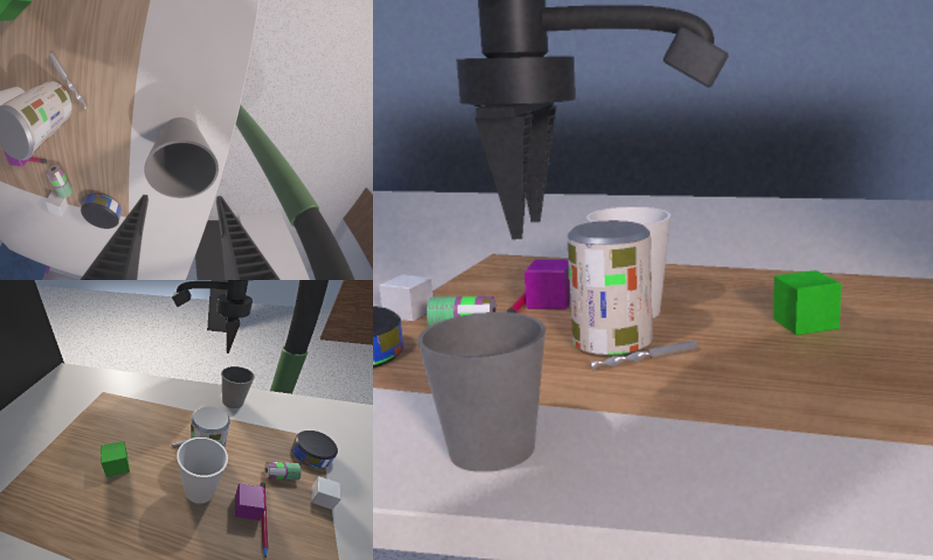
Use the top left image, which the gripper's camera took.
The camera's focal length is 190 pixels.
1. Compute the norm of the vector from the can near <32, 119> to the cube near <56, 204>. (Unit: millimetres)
roughly 247 mm
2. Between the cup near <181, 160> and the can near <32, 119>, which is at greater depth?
the cup
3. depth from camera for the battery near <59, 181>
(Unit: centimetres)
roughly 29.2 cm
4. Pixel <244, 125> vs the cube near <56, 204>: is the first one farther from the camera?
yes
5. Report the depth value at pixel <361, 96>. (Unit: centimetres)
roughly 118.0 cm
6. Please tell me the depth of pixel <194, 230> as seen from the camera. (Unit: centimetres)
roughly 41.9 cm
